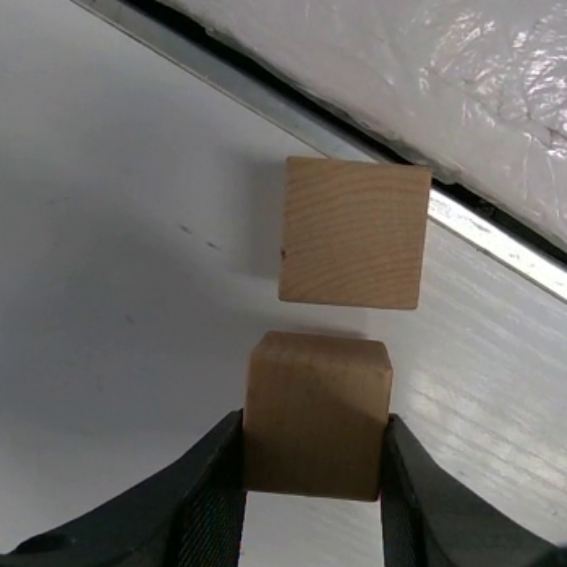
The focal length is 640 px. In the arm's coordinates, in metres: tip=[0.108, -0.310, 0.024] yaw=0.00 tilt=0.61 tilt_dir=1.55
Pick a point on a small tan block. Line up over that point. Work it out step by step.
Small tan block: at (318, 387)
Spot straight below the gripper: (314, 427)
Offset right in the picture ≈ 0.002 m
Offset up in the picture ≈ 0.014 m
Picture right, in the arm's axes = (cos(yaw), sin(yaw)) = (cos(0.00), sin(0.00)) = (1.000, 0.000)
Picture up, in the arm's axes = (-sin(yaw), cos(yaw)) = (0.000, 1.000)
Move = offset right × picture right + offset up × picture up = 0.002 × (1.000, 0.000) + 0.014 × (0.000, 1.000) = (0.002, 0.014) m
New position = tip + move = (0.108, -0.310) + (0.002, 0.014) = (0.110, -0.296) m
Distance to move = √(0.002² + 0.014²) = 0.014 m
Lined up before moving (within 0.02 m)? 0.014 < 0.02, so yes
